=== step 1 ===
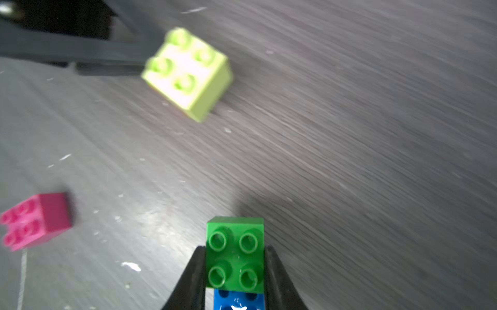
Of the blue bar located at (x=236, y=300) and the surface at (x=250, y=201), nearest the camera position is the blue bar located at (x=236, y=300).
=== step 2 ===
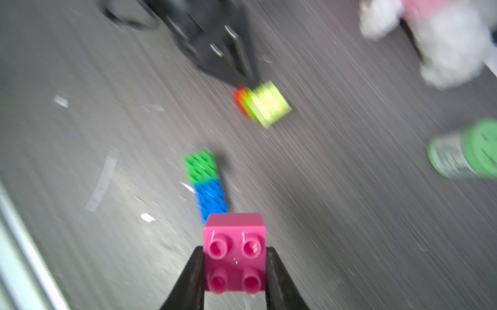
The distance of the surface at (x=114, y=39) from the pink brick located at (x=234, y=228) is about 32 centimetres.
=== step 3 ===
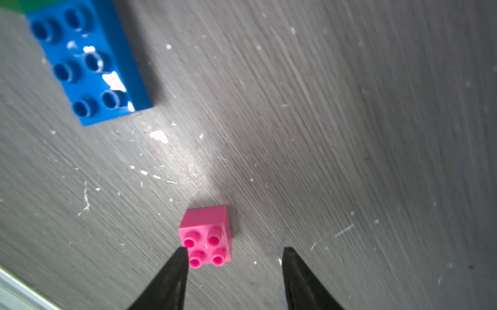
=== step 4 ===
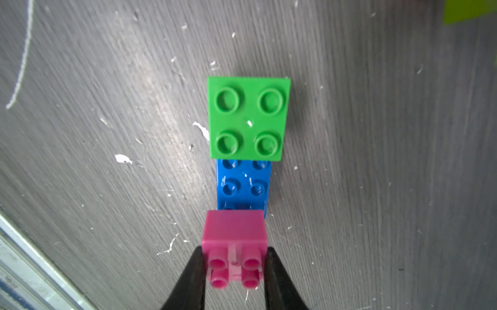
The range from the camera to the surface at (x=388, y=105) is 10 centimetres.
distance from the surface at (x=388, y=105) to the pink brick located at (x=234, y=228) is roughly 11 centimetres
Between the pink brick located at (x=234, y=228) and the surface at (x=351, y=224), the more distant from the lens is the surface at (x=351, y=224).
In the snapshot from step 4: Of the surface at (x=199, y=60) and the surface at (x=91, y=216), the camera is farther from the surface at (x=91, y=216).
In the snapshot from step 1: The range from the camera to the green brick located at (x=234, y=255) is 9 centimetres.
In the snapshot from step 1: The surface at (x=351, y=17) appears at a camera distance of 13 centimetres.
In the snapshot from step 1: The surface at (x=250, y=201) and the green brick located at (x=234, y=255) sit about 4 centimetres from each other.
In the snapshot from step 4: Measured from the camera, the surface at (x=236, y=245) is 8 centimetres away.
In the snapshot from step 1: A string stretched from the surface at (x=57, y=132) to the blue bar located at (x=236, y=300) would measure 20 centimetres.
